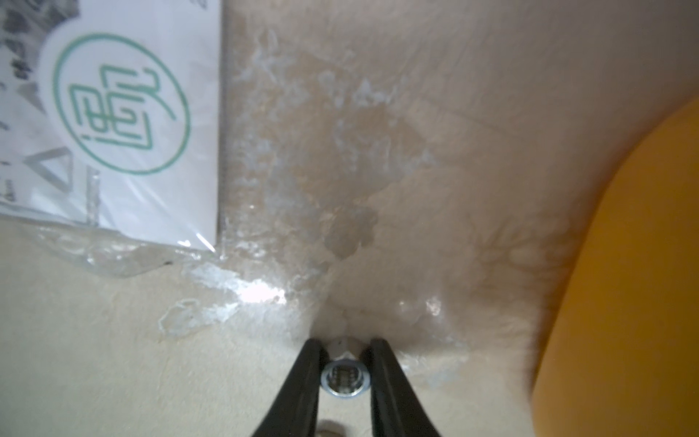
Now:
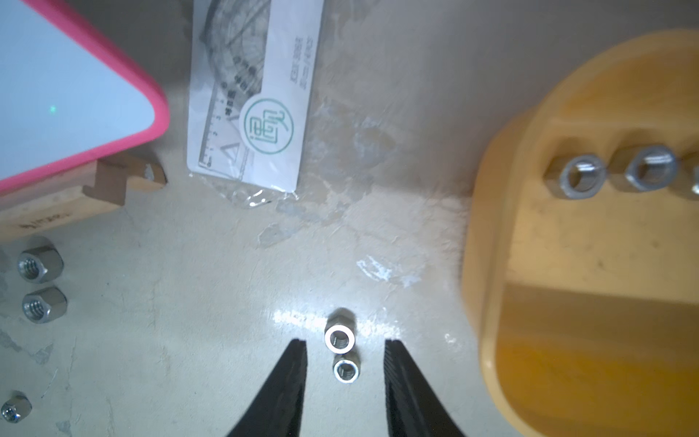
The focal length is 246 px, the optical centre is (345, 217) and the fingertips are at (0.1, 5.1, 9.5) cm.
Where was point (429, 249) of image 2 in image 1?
[478, 333]
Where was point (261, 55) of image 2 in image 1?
out of view
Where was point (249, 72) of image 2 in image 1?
out of view
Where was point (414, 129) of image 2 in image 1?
[468, 109]
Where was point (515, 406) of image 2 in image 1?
out of view
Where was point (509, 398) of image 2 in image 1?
out of view
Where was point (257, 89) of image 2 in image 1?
[69, 7]
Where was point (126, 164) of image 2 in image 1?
out of view
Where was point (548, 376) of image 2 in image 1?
out of view
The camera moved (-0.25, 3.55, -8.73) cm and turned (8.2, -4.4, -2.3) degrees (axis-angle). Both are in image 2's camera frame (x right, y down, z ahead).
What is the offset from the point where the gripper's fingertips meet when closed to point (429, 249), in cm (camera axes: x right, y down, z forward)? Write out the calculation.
In image 1: (478, 333)
Lens distortion: small
Without the rotation = (478, 333) rotated by (-8.2, 4.4, 2.3) degrees = (511, 393)
Disparity in y = 393 - 249 = 144 px
Pixels from centre = 393 - 217 = 176 px
Depth = (focal length × move down - pixels from centre × move ahead) / disparity = (246 × 3.55 - 176 × (-8.73)) / 144 = (873.3 - (-1536.48)) / 144 = 2409.78 / 144 = 16.7 cm
Right of the camera ≈ 5.7 cm
Down from the camera ≈ 2.0 cm
From the fingertips = (right, down, depth) - fingertips = (5.7, 2.0, 16.7) - (0.1, 5.1, 9.5) = (5.6, -3.1, 7.2) cm
Between the fingers? no
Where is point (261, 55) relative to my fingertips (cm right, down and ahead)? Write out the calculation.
In image 1: out of view, so can't triangulate
Estimated depth ≈ 15.4 cm
Right of the camera ≈ -5.2 cm
Down from the camera ≈ -9.4 cm
From the fingertips = (right, down, depth) - fingertips = (-5.2, -9.4, 15.4) - (0.1, 5.1, 9.5) = (-5.3, -14.5, 5.9) cm
Between the fingers? no
